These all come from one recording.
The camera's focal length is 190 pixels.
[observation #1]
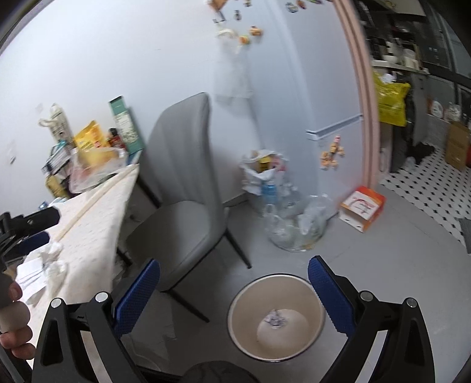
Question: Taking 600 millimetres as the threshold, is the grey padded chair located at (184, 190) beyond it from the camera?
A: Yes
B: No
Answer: A

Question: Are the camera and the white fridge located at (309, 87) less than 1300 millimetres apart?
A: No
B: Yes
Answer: B

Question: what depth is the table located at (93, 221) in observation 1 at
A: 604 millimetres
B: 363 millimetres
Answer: B

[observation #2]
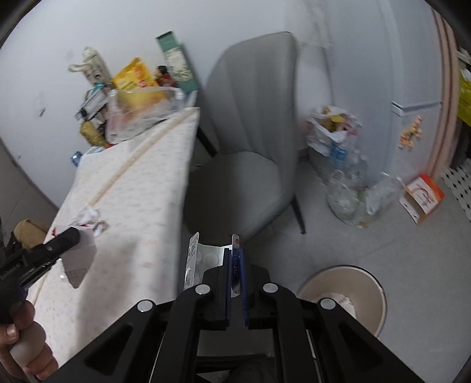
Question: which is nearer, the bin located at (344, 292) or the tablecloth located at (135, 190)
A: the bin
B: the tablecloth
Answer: B

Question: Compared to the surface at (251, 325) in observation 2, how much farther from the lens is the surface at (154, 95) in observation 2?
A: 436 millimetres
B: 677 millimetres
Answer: A

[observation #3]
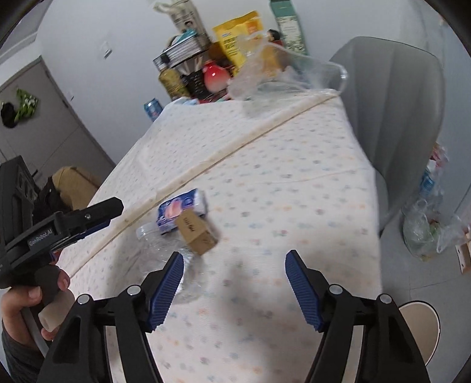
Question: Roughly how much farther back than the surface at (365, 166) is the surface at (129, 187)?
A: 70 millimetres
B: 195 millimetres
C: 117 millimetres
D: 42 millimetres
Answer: B

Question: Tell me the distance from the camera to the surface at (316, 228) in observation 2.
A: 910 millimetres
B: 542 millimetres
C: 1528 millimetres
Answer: A

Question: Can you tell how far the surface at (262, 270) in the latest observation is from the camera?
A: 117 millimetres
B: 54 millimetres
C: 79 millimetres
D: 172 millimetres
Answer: D

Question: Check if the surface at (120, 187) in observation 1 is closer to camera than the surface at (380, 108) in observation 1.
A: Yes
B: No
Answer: A

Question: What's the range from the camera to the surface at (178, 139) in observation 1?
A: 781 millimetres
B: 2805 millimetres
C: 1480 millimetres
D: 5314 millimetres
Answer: A

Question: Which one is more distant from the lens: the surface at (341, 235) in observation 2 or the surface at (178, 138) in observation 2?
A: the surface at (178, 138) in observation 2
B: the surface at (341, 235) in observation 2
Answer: B

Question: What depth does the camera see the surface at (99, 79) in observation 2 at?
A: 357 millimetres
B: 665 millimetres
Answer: B

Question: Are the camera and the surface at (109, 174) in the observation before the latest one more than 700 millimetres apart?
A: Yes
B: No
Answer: B

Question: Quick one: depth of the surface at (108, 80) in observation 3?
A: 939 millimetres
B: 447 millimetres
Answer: A

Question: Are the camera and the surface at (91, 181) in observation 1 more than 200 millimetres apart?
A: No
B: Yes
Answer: B

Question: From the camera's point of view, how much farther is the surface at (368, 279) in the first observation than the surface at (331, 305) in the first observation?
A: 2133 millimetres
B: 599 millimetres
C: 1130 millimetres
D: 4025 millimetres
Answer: B

